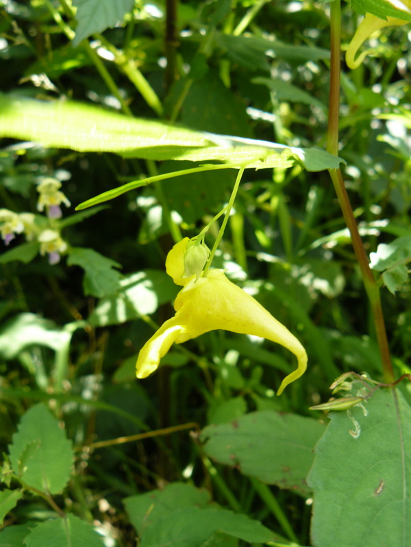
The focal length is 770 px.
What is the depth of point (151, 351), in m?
0.152
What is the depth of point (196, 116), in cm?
25.5
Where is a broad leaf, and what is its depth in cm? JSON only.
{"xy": [266, 446], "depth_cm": 21.5}
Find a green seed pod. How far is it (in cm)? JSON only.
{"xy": [338, 404], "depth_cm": 16.8}
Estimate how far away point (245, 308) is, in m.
0.155
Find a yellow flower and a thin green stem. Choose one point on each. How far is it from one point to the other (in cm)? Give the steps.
Yellow flower: at (214, 315), depth ~ 15.6 cm
Thin green stem: at (225, 221), depth ~ 15.2 cm
Offset across the image ~ 1.9 cm
Depth offset = 15.6 - 15.2 = 0.4 cm
Straight-line distance = sqrt(offset across the image**2 + depth offset**2) = sqrt(1.9**2 + 0.4**2) = 1.9 cm
